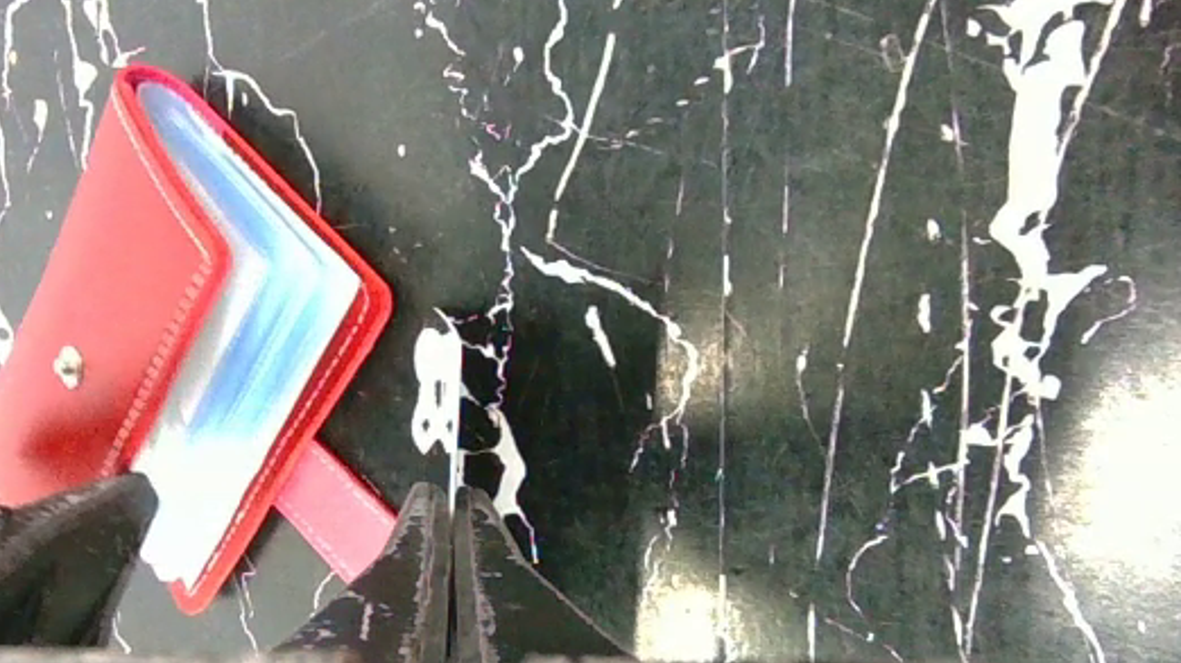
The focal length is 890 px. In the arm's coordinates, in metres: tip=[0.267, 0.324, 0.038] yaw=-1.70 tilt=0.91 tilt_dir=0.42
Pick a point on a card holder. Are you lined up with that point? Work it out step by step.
Card holder: at (136, 279)
Where the gripper would land, going straight down: (533, 486)
Error right in the image ≈ -0.070 m
Error up in the image ≈ 0.041 m
Image right, in the arm's axes = (cos(yaw), sin(yaw)) = (cos(-1.70), sin(-1.70)) = (-0.129, -0.992)
Image up, in the arm's axes = (-sin(yaw), cos(yaw)) = (0.992, -0.129)
Move = error right · image right + error up · image up = -0.070 · (-0.129, -0.992) + 0.041 · (0.992, -0.129) = (0.050, 0.064) m
New position = tip + move = (0.267, 0.324) + (0.050, 0.064) = (0.317, 0.388) m
Distance to move = √(0.050² + 0.064²) = 0.081 m
Lined up (within 0.02 m)? 0.081 ≥ 0.02, so no
